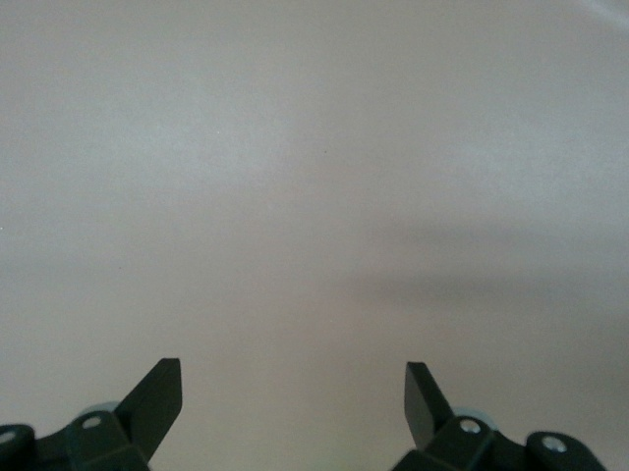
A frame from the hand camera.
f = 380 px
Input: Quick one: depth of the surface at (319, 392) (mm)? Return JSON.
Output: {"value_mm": 640}
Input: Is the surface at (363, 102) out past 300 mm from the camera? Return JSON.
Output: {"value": true}
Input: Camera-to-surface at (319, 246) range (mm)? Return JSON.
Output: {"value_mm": 605}
